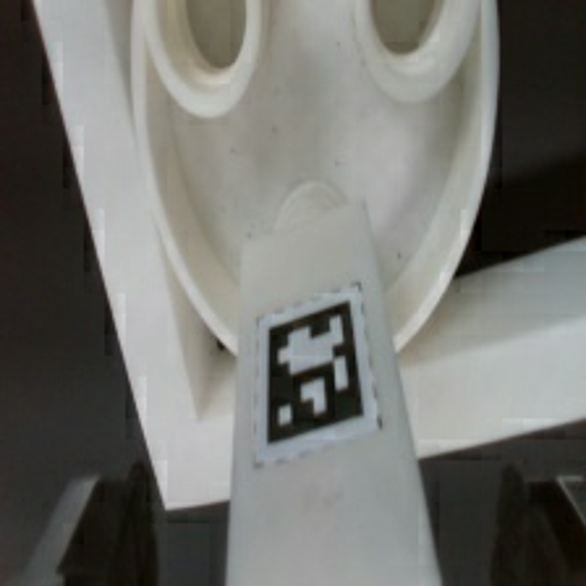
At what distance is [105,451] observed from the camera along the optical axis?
0.19 meters

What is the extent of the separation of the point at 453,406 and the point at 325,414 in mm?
68

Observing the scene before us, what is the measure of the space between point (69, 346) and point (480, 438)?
0.16 m

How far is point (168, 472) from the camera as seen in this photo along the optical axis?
0.497 feet

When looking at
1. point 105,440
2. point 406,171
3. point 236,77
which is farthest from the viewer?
point 105,440

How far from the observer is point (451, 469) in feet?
0.58

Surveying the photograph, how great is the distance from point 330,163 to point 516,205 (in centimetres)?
6.8

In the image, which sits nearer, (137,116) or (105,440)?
(137,116)

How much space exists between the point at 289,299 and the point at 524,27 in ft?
0.32

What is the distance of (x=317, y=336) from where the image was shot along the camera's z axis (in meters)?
0.10

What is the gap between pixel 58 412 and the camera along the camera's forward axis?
7.21 inches

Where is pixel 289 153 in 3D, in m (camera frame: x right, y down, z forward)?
(-0.003, -0.026, 0.141)

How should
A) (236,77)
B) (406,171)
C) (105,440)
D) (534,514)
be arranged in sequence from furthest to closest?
1. (105,440)
2. (406,171)
3. (236,77)
4. (534,514)

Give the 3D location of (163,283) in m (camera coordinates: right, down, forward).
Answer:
(-0.043, -0.001, 0.134)

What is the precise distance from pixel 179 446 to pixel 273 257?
62 millimetres

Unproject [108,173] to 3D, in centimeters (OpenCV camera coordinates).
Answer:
(-5.7, -2.0, 12.6)

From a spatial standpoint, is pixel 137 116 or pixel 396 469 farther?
pixel 137 116

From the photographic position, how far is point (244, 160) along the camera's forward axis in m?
0.14

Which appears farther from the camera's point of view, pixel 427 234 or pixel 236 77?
pixel 427 234

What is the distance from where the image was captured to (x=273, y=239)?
117 mm

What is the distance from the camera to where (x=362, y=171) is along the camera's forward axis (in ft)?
0.46

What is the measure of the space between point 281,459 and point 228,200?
2.96 inches

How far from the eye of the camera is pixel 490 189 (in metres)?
0.15
